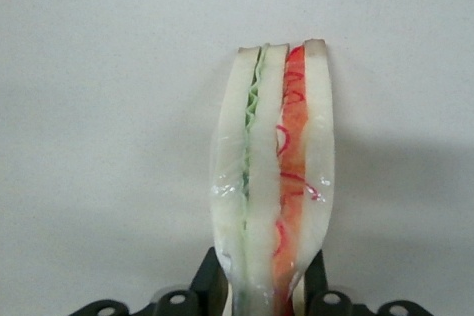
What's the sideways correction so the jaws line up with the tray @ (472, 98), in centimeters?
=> My estimate is 10.5 centimeters to the right.
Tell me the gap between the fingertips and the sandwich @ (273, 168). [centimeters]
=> About 5.0 centimeters.
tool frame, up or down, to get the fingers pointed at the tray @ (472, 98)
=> The gripper should go up.
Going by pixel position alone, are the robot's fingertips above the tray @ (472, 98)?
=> No.
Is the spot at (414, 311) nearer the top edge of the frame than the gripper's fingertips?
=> No.
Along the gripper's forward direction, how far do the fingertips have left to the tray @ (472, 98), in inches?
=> 2.0 inches in the pointing direction.
